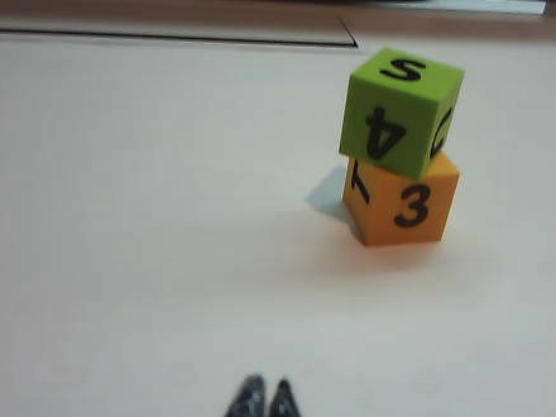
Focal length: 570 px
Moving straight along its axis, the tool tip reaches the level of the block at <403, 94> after 0.216 m.
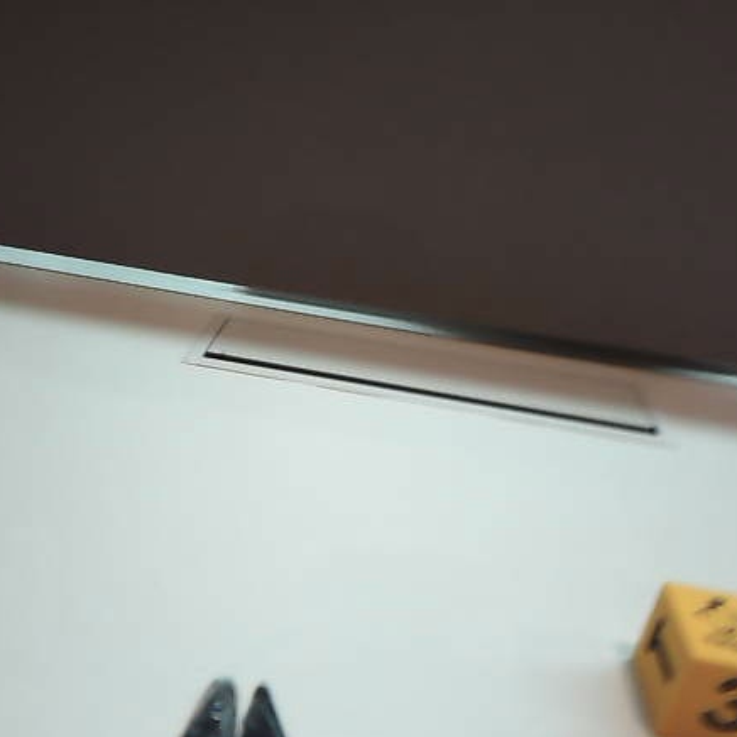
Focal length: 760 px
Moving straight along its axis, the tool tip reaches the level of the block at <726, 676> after 0.167 m.
